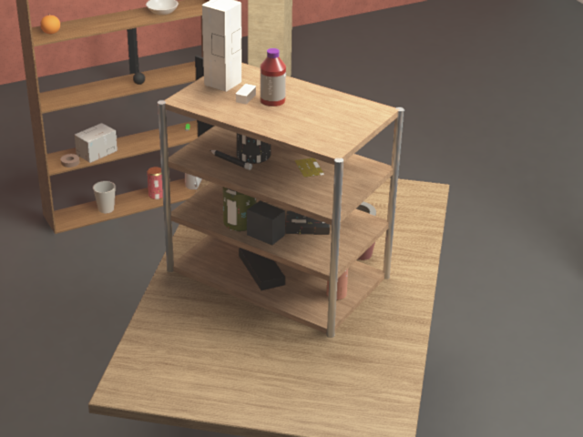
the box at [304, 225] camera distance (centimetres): 280
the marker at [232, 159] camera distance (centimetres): 276
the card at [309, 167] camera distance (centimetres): 276
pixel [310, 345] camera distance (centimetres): 272
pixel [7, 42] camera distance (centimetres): 530
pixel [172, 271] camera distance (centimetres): 296
